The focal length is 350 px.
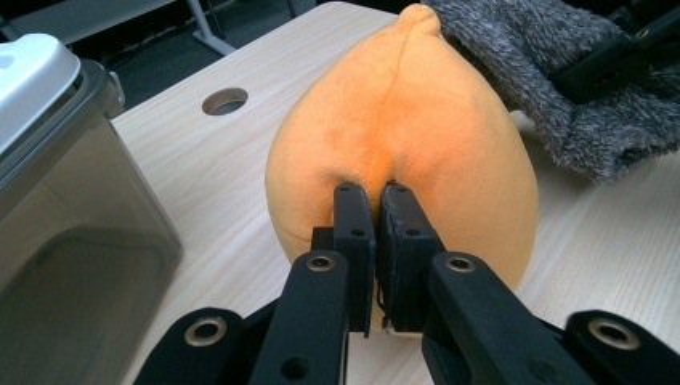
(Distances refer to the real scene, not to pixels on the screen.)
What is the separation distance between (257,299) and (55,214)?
0.374 ft

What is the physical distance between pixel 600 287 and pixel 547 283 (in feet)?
0.091

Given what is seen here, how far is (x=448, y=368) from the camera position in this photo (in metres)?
0.070

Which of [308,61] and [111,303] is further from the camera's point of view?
[308,61]

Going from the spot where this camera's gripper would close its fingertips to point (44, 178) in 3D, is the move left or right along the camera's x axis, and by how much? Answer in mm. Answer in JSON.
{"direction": "left", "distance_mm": 132}

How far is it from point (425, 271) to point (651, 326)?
0.184 meters

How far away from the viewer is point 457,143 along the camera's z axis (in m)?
0.115

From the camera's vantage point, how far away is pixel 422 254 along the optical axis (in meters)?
0.079

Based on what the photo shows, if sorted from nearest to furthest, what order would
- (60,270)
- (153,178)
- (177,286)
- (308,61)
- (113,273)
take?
1. (60,270)
2. (113,273)
3. (177,286)
4. (153,178)
5. (308,61)

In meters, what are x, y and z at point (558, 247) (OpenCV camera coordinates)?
(0.136, 0.034, 0.216)

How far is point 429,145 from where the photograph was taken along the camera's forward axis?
11.5 centimetres

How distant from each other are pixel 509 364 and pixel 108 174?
19.3 cm

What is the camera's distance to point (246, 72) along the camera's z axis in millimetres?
402

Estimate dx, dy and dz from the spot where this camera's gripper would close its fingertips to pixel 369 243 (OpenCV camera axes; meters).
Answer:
(-0.003, 0.004, -0.035)

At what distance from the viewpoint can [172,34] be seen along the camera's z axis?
204.2 cm

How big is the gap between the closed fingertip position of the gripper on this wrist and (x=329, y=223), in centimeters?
1.5

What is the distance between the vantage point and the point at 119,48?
191.1 cm

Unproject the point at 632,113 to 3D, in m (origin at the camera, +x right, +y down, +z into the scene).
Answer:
(0.154, -0.042, 0.182)

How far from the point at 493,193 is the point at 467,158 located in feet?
0.059

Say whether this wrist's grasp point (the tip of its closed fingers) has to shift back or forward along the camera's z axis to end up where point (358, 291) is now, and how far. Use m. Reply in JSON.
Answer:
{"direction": "back", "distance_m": 0.033}

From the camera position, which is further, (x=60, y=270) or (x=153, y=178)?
(x=153, y=178)

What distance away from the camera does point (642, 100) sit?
180 millimetres

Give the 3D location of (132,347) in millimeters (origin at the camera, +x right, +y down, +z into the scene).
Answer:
(-124, 92, 206)

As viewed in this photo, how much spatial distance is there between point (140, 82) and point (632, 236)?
77.95 inches

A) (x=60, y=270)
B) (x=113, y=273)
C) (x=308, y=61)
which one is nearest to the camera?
(x=60, y=270)

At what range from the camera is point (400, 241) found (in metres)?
0.079

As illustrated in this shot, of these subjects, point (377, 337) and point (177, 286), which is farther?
point (177, 286)
